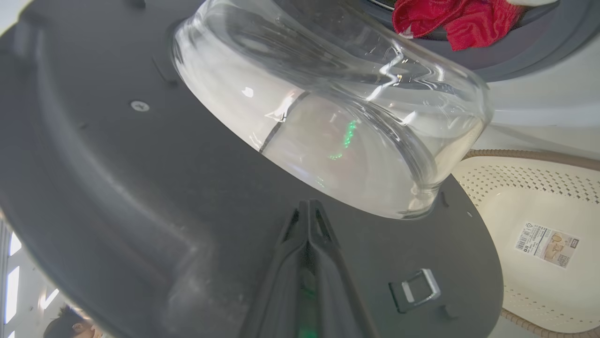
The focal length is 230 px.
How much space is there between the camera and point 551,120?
9.32 inches

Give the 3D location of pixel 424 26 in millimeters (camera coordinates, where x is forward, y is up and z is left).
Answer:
(292, 188, -164)

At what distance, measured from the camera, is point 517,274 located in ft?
1.227

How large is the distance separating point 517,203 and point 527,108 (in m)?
0.245

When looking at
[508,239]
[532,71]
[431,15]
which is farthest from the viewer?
[508,239]

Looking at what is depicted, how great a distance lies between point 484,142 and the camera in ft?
1.257

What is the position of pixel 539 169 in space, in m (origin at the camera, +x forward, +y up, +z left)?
(0.352, 0.001, -0.387)

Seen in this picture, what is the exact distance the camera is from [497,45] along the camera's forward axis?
232mm

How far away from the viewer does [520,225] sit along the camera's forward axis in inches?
15.63

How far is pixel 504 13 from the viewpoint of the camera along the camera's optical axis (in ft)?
0.709

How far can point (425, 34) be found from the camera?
0.970ft

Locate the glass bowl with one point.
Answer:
[338,117]

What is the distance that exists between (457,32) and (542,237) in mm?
367

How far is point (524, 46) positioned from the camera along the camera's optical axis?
19.9 cm

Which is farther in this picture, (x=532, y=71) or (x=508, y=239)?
(x=508, y=239)

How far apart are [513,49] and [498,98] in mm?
74

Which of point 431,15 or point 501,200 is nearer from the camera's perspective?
point 431,15

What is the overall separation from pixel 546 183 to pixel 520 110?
0.664 feet
